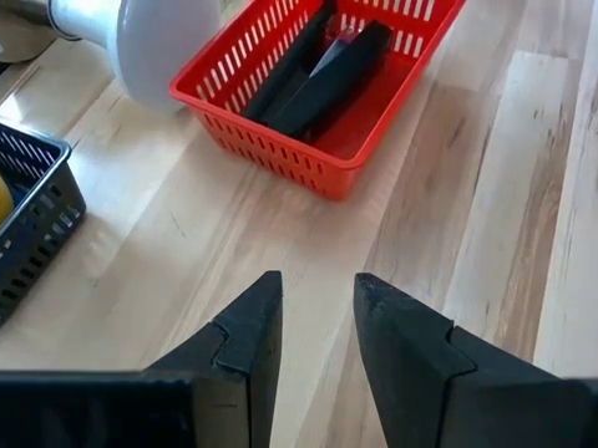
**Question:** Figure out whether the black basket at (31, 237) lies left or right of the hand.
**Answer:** I'd say left.

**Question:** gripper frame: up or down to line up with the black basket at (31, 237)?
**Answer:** It's down.

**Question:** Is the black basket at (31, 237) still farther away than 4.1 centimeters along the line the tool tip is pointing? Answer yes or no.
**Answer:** Yes

